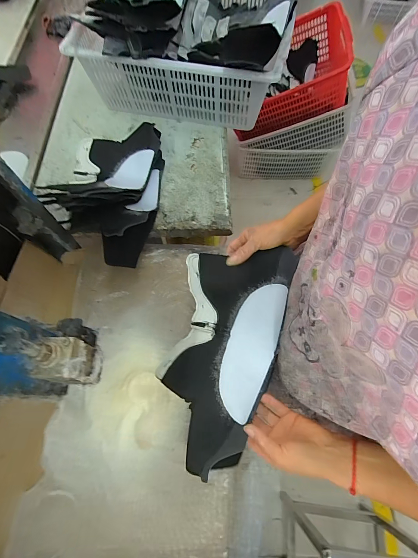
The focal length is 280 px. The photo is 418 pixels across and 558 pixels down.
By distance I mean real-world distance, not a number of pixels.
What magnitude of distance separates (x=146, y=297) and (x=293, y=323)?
0.407 meters

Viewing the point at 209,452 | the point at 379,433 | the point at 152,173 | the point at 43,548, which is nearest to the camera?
the point at 379,433

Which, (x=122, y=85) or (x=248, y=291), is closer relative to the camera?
(x=248, y=291)

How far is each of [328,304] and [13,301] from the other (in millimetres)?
634

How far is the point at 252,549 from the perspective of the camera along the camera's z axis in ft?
1.574

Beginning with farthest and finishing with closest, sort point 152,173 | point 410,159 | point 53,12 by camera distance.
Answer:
1. point 53,12
2. point 152,173
3. point 410,159

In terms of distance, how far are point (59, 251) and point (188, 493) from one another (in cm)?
60.4

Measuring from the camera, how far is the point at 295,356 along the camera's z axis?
0.340 meters

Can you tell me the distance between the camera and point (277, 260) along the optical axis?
41.1 cm

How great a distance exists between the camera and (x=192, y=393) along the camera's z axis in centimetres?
44.5

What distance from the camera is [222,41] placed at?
63.0 cm

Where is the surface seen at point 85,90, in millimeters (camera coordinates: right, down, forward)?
(-386, -589, 866)

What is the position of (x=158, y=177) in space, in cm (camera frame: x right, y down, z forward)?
(-13.1, -26.2, 71.9)

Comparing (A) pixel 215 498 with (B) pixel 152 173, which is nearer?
(A) pixel 215 498

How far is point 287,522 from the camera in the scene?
993 mm

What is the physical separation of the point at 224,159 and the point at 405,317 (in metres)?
0.675

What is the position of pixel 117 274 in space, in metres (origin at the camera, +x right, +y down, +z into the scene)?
(-0.226, -0.012, 0.684)

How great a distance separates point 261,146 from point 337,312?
4.380 feet

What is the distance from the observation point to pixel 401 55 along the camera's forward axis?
0.624ft

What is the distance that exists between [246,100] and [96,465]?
88.0 cm

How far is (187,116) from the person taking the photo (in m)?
0.794

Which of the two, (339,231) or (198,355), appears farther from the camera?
(198,355)

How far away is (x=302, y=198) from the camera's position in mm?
1557
